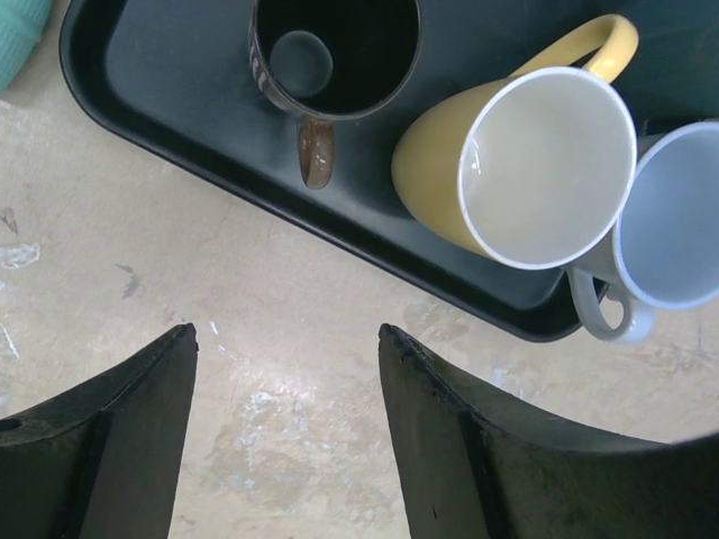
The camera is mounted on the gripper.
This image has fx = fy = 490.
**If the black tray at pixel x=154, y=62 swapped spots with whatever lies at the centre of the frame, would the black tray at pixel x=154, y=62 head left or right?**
right

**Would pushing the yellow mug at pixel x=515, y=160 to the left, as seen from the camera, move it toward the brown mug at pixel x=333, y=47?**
yes

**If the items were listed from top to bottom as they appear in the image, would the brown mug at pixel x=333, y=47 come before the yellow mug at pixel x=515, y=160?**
yes

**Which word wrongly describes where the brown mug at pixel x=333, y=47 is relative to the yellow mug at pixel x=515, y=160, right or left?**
right

